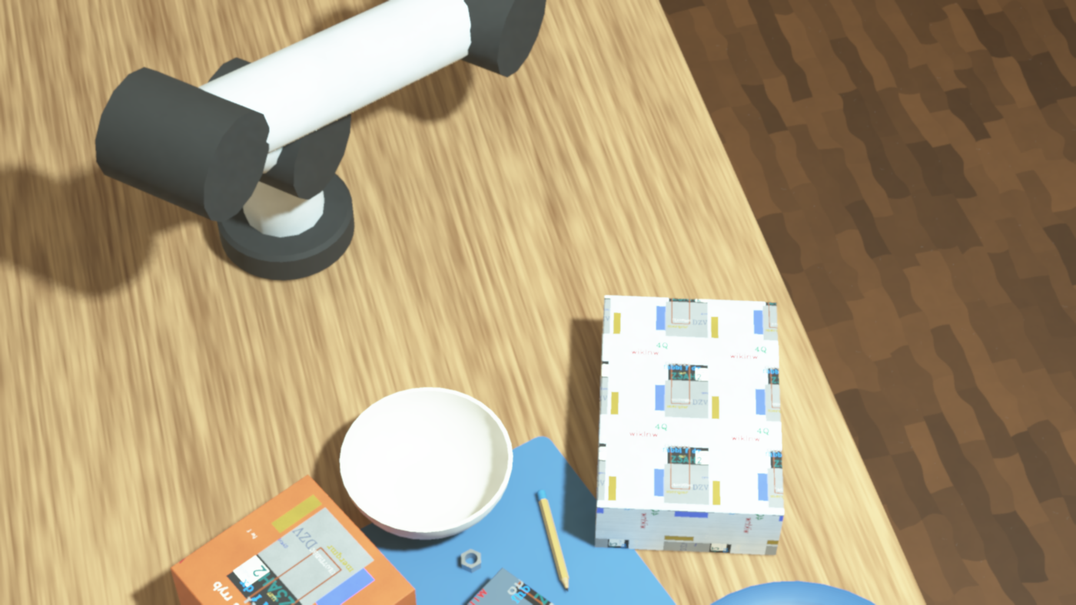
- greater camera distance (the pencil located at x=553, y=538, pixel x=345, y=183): Pixel x=345, y=183.
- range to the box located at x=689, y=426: 1.61 m.
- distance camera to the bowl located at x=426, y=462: 1.66 m.
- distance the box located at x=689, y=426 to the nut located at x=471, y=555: 0.21 m.
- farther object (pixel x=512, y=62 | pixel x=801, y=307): Pixel x=801, y=307.
